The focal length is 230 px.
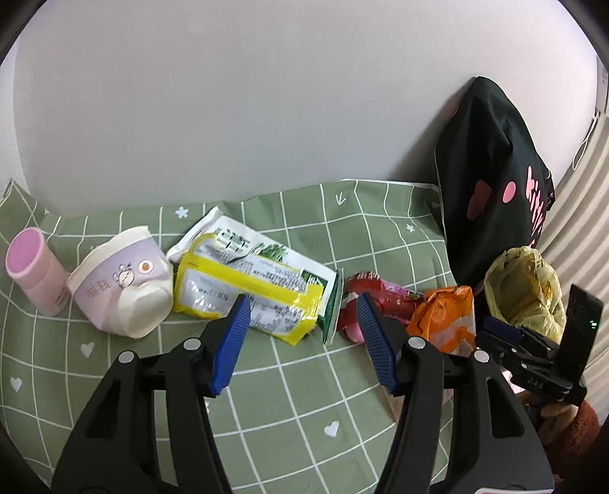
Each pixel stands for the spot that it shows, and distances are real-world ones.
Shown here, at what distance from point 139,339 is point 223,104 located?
0.212m

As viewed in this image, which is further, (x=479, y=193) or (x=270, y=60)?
(x=479, y=193)

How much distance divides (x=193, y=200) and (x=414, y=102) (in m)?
0.287

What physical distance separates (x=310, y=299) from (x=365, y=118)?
20.1cm

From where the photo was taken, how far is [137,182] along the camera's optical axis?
0.624ft

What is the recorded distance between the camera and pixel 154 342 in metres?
0.151

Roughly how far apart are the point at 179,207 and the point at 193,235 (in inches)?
2.00

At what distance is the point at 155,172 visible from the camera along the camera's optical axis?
19.2 cm

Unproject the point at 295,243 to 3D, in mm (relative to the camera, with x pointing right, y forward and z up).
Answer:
(-8, 272, -1)

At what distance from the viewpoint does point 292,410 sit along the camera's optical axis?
6.21 inches

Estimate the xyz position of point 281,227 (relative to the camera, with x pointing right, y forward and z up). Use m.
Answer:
(-0.024, 0.272, 0.018)

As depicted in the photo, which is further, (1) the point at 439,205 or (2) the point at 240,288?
(1) the point at 439,205

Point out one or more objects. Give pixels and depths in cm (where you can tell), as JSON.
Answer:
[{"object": "yellow-bordered wrapper", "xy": [243, 288], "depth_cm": 17.8}, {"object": "red wrapper", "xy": [371, 292]}]

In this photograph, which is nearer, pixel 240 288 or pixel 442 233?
pixel 240 288

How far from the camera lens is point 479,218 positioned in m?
0.269

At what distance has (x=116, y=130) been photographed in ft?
0.463

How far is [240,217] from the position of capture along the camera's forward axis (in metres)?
0.256

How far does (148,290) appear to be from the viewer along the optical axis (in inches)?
5.39
